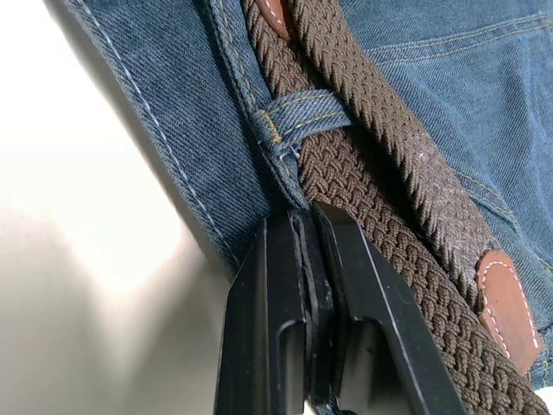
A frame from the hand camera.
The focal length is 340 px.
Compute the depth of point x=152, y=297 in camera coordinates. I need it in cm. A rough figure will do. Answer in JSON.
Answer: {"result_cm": 9}
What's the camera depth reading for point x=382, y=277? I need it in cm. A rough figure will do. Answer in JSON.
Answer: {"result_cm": 6}
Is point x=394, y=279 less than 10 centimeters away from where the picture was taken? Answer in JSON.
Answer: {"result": true}
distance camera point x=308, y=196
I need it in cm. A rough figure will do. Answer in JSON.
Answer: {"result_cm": 9}
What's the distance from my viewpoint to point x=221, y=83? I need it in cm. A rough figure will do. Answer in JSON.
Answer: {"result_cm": 9}
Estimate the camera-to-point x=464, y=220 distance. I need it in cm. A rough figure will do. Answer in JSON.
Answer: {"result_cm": 10}
